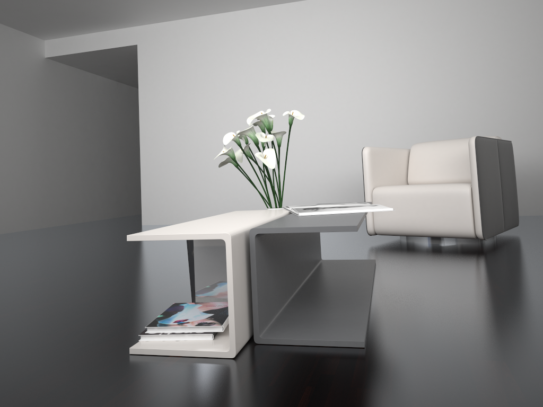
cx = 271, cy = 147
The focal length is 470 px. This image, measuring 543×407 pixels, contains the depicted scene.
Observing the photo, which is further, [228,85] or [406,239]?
[228,85]

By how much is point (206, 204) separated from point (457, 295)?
13.4 ft

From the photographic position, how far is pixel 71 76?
6.76 m

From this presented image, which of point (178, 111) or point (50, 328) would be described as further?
point (178, 111)

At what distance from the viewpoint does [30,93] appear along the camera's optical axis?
5.98m

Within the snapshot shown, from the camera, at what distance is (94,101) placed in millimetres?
7218

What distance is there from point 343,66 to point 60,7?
3218 mm

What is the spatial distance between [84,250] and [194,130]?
2.37 meters

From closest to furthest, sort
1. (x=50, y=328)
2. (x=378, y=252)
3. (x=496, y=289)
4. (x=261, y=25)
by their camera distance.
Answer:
(x=50, y=328) → (x=496, y=289) → (x=378, y=252) → (x=261, y=25)

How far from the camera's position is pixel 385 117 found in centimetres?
500

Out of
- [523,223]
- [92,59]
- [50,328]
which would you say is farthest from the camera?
[92,59]

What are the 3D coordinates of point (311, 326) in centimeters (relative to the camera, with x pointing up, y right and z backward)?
(-52, 12, -136)

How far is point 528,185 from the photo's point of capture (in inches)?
181

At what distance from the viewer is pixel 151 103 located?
5.78 m

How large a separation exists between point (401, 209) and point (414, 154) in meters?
0.75

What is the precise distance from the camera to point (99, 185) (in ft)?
23.7

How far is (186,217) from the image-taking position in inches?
219

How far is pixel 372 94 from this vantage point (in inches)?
199

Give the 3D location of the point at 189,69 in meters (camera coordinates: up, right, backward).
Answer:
(0.95, -1.00, -5.67)

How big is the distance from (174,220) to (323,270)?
3703mm

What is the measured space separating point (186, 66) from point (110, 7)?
107 cm

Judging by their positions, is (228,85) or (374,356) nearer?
(374,356)

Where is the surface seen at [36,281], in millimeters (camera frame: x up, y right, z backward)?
(-677, -1183, -2353)
